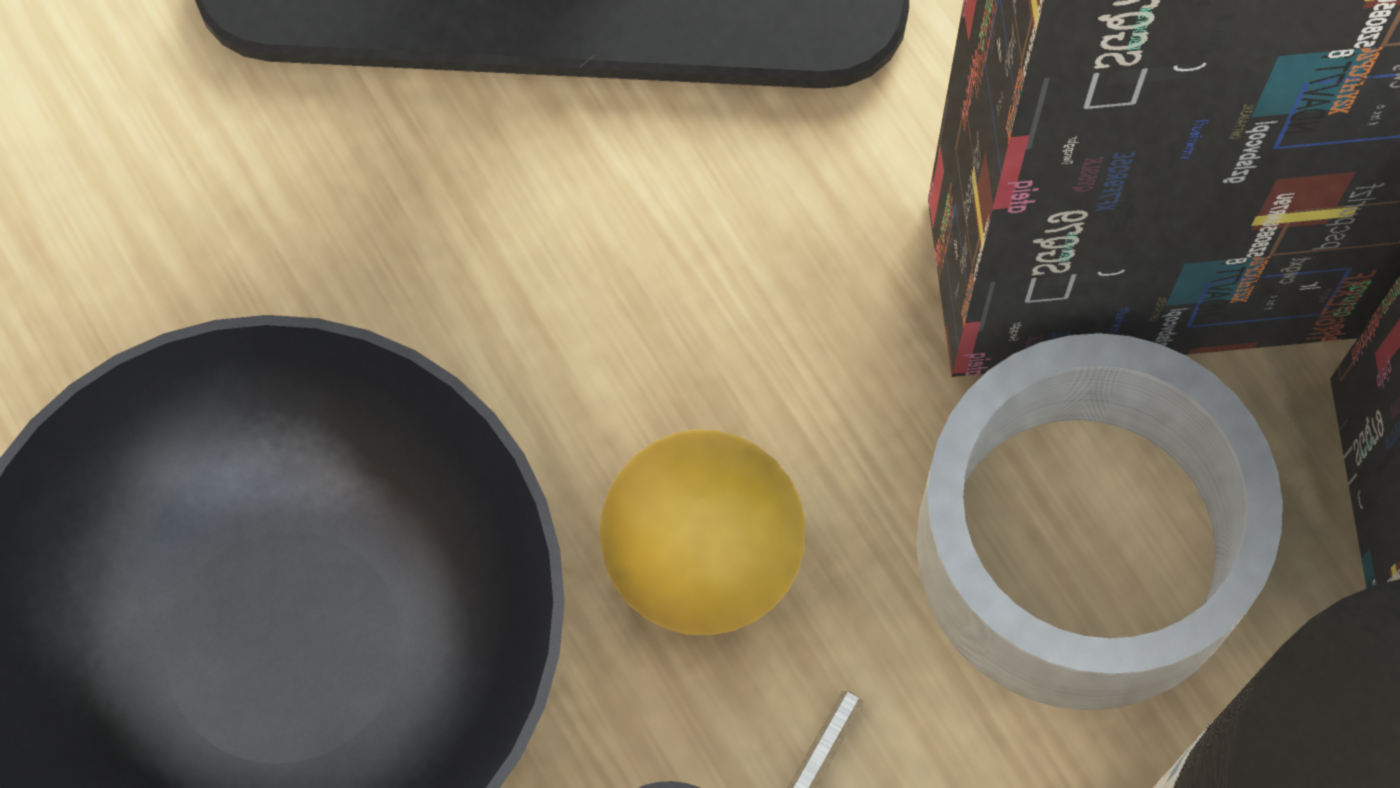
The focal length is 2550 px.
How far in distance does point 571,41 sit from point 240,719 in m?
0.23

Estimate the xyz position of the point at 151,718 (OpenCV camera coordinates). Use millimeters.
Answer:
(-153, 91, 711)

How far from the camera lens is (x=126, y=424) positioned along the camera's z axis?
71.2 cm

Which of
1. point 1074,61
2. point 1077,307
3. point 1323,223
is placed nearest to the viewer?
point 1074,61

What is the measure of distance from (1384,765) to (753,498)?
26.6 centimetres

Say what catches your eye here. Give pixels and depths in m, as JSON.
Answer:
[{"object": "bowl", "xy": [272, 571], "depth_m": 0.725}]

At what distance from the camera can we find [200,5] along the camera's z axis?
0.78 metres

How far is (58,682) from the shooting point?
0.70 meters

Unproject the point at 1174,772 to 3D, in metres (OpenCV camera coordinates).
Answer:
(0.106, 0.084, 0.566)

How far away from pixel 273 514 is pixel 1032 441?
220 millimetres

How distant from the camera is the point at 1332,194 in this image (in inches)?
25.04

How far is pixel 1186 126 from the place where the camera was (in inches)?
23.12

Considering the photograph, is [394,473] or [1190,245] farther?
[394,473]

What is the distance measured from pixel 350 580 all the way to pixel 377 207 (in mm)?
117

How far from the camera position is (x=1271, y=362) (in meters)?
0.74

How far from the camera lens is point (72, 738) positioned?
69.6 cm

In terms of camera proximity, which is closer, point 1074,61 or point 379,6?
point 1074,61

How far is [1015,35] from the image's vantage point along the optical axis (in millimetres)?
561
